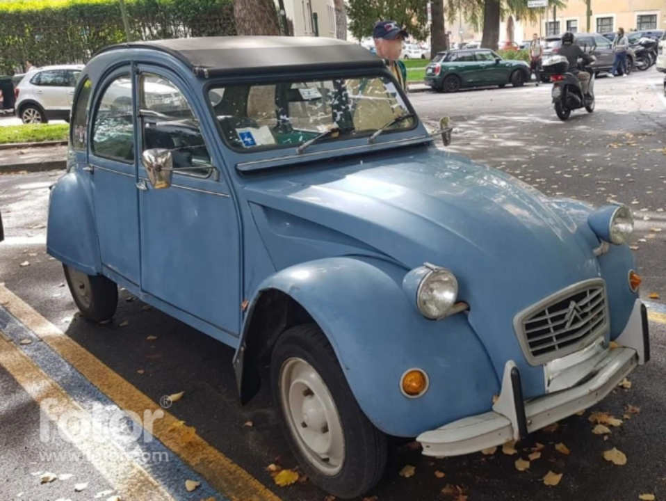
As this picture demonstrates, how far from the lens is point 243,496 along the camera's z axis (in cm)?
320

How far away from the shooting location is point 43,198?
33.5 ft

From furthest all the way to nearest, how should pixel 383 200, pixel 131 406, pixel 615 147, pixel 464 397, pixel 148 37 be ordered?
1. pixel 148 37
2. pixel 615 147
3. pixel 131 406
4. pixel 383 200
5. pixel 464 397

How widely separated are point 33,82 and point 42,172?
25.9ft

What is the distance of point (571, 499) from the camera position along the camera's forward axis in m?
3.02

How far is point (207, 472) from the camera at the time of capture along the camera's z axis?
3416 millimetres

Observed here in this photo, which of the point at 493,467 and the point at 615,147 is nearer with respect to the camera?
the point at 493,467

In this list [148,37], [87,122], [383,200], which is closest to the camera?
[383,200]

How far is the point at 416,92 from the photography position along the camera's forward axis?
87.9 ft

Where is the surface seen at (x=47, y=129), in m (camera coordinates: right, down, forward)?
(-6.53, -2.76, 16.38)

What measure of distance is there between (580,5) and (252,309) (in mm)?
71402

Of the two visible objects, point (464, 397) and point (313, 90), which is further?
point (313, 90)

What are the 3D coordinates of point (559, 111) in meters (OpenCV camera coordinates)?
(4.82, -2.95, 15.24)

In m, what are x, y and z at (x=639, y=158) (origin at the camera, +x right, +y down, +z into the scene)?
(4.52, -1.35, 10.53)

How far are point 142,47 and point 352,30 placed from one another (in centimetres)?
3805

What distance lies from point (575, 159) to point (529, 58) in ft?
72.1

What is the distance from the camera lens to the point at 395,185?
349cm

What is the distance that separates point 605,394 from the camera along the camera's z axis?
298cm

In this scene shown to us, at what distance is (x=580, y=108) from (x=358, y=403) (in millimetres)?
15504

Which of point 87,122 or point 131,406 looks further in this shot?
point 87,122

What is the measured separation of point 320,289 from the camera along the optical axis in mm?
2902

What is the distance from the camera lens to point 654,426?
3531mm

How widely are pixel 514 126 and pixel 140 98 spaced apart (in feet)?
39.4
